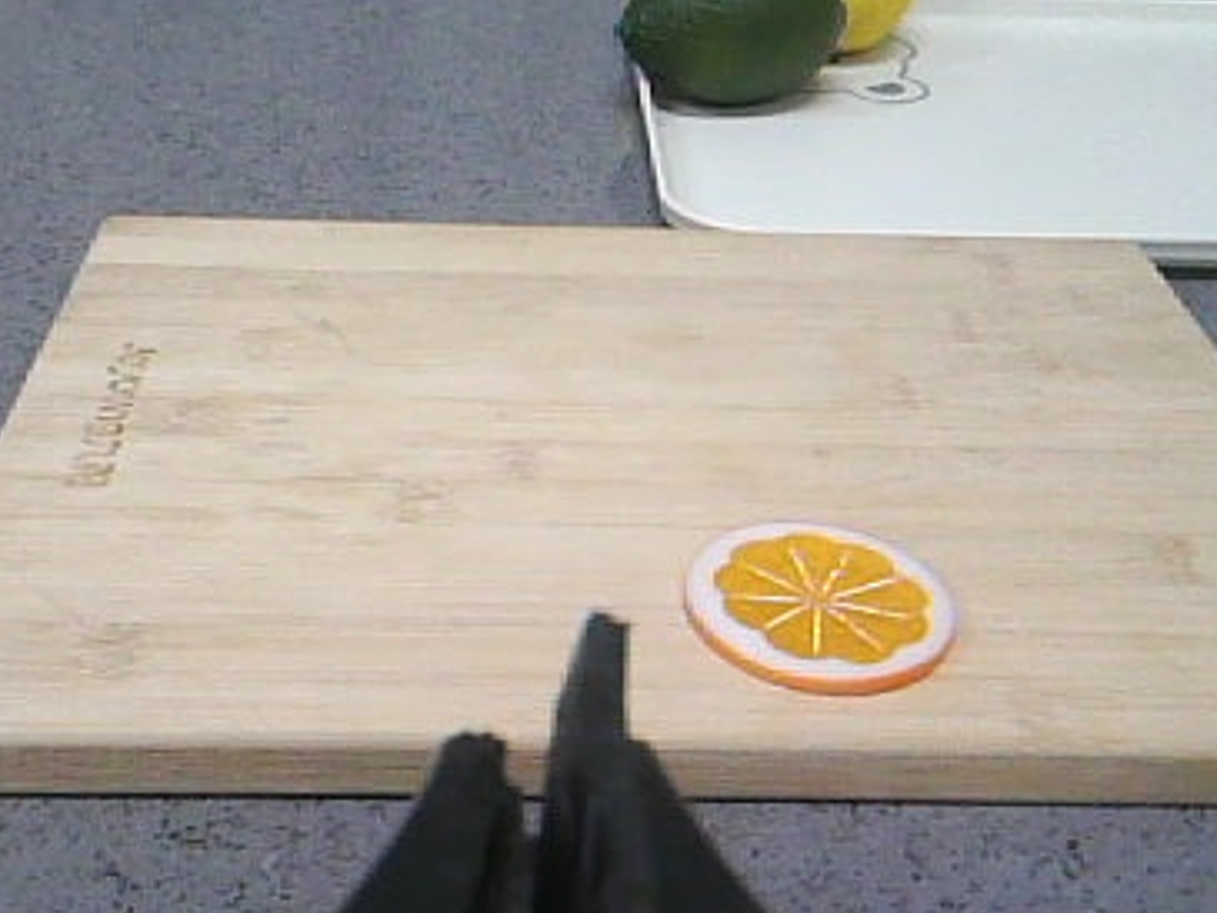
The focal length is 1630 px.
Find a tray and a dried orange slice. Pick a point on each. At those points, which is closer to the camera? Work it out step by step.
Tray: pixel (1208, 131), depth ≈ 65.0 cm
Dried orange slice: pixel (815, 608), depth ≈ 35.1 cm
Compare the depths: 35.1 < 65.0
Closer: dried orange slice
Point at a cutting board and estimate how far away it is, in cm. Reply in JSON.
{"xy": [311, 498], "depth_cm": 38.6}
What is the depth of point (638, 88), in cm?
65.2
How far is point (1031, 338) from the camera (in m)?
0.467
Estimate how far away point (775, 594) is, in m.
0.355
